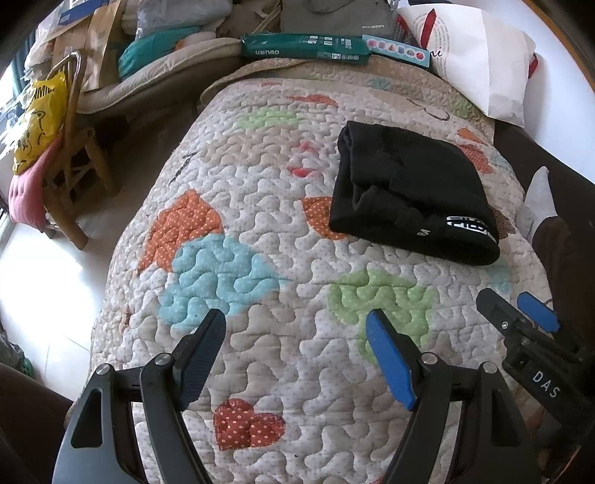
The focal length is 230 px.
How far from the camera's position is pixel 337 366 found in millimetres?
139

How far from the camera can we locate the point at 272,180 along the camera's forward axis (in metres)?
0.229

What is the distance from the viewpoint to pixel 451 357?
0.461 ft

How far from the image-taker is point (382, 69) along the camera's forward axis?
0.436 meters

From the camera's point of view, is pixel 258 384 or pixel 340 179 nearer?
pixel 258 384

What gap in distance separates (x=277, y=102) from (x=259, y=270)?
0.309 m

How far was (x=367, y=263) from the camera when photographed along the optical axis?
18.9 cm

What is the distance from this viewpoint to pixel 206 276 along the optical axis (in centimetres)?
16.9

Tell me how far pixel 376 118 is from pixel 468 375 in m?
0.380

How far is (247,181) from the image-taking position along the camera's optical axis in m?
0.226

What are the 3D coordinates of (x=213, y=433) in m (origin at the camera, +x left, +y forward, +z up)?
(0.054, 0.106, -0.119)

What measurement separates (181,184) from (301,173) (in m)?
0.138

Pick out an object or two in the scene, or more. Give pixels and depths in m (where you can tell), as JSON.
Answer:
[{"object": "teal package", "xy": [305, 46]}, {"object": "black pants", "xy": [412, 193], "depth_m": 0.172}, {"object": "quilted bedspread", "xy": [260, 231], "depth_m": 0.195}, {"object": "wooden chair", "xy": [70, 178]}, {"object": "white bag", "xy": [480, 56]}]

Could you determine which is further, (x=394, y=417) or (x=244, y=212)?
(x=244, y=212)

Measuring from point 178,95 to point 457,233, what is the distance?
656 millimetres

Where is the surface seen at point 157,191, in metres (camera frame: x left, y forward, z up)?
(0.176, 0.244, 0.074)

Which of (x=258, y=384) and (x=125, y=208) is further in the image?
(x=125, y=208)

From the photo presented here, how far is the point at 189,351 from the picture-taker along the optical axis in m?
0.076
